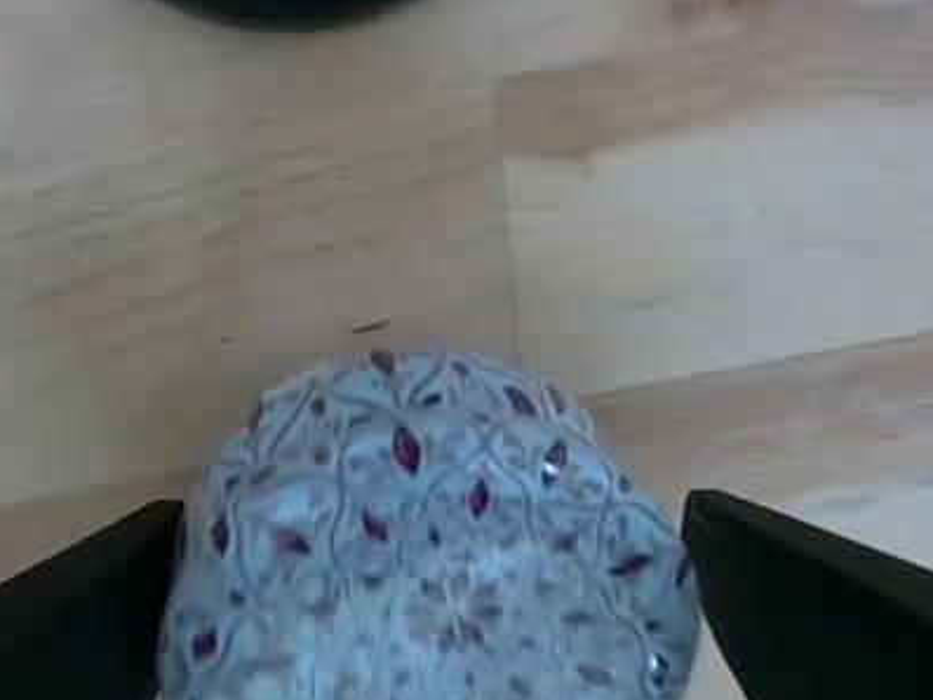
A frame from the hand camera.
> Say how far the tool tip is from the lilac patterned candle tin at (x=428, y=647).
2.8cm
